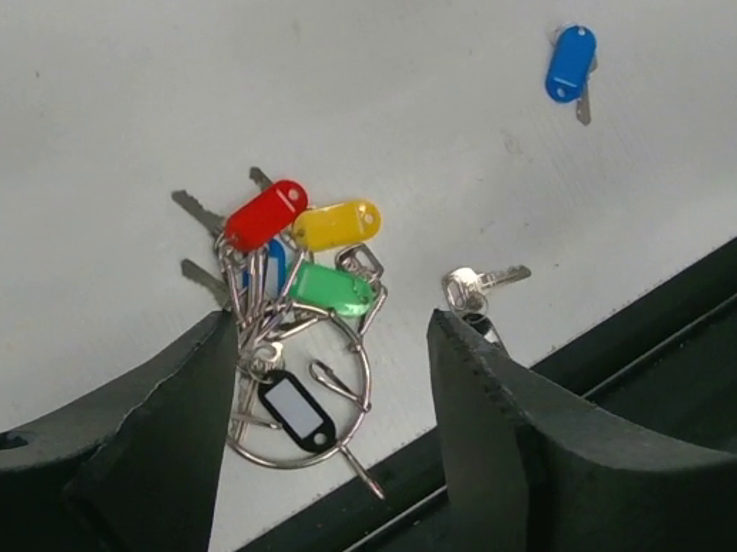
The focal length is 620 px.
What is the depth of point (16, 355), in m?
0.29
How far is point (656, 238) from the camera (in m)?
0.37
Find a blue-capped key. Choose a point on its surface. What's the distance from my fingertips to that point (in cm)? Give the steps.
Where the fingertips would meet: at (336, 324), depth: about 14.9 cm
Blue-capped key: at (570, 63), depth: about 36.6 cm
Forward = object depth - fingertip depth = 36.6 - 14.9 = 21.7 cm
Right of the fingertips: about 13.7 cm
Down from the fingertips: about -12.8 cm
Straight-line distance = sqrt(forward^2 + right^2 + down^2) = sqrt(21.7^2 + 13.7^2 + (-12.8)^2) = 28.7 cm
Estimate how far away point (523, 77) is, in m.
0.37
